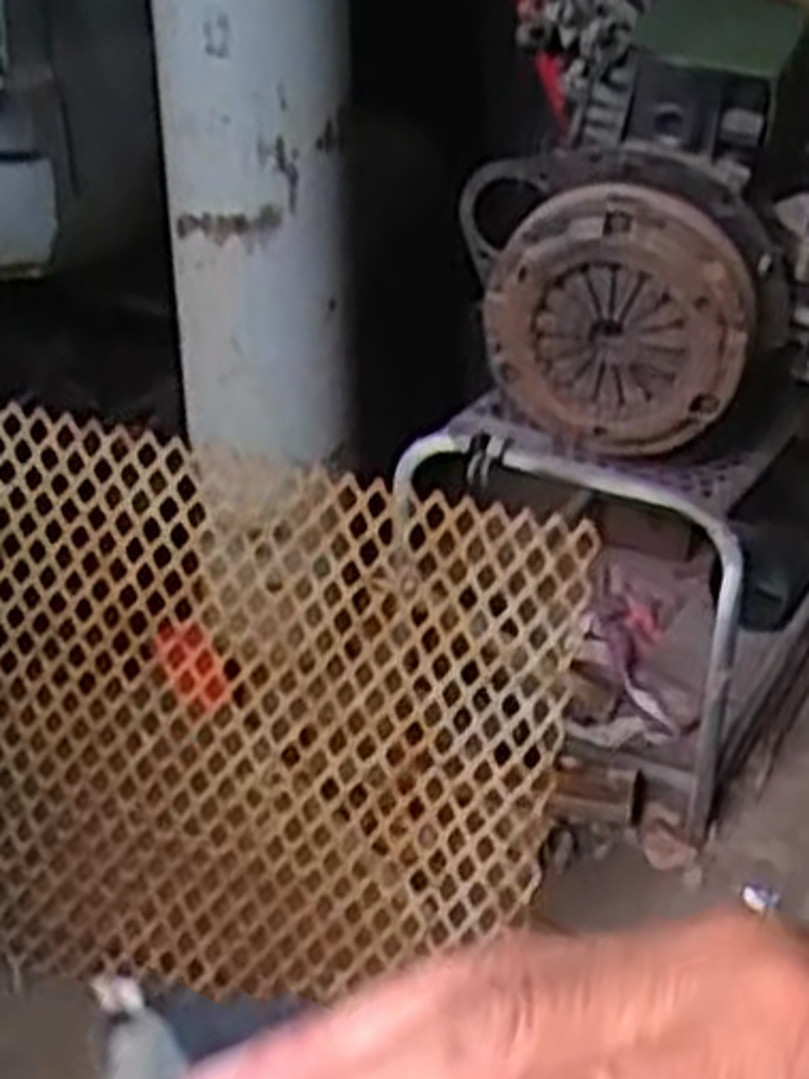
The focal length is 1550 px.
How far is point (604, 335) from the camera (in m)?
1.652
